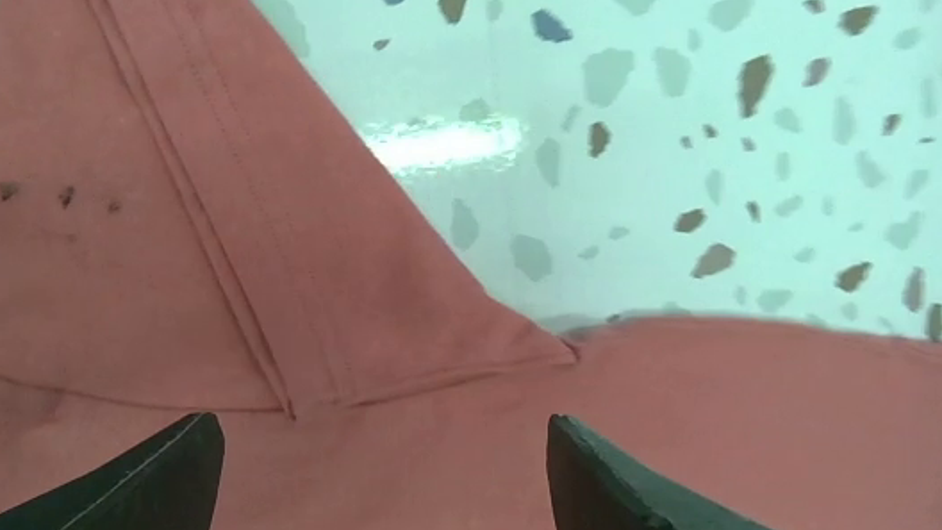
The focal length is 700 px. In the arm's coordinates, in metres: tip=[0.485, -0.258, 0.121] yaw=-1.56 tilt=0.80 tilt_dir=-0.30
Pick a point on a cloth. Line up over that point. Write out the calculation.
Cloth: pixel (145, 231)
Going straight down, the gripper lands at: (311, 364)
Gap right in the picture: about -0.051 m
Gap up in the picture: about 0.043 m
Picture right, in the arm's axes = (cos(yaw), sin(yaw)) = (cos(-1.56), sin(-1.56)) = (0.011, -1.000)
Picture up, in the arm's axes = (-sin(yaw), cos(yaw)) = (1.000, 0.011)
Move = gap right * picture right + gap up * picture up = -0.051 * (0.011, -1.000) + 0.043 * (1.000, 0.011) = (0.042, 0.051) m
Target = tip + move = (0.485, -0.258) + (0.042, 0.051) = (0.527, -0.207) m
Length of the move = sqrt(0.042^2 + 0.051^2) = 0.066 m
Already lined up (within 0.02 m)? 0.066 >= 0.02, so no
